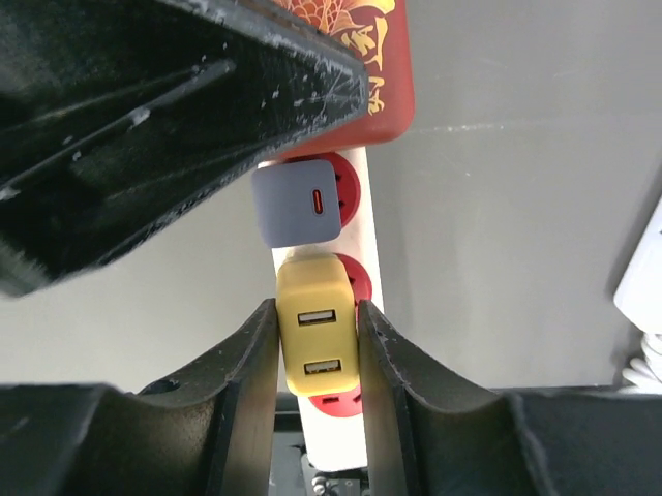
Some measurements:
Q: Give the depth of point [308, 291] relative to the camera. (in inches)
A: 5 inches
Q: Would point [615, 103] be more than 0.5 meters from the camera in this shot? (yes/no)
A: no
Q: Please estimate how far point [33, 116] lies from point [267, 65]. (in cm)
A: 4 centimeters
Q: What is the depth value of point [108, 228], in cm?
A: 8 centimeters
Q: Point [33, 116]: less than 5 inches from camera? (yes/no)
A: yes
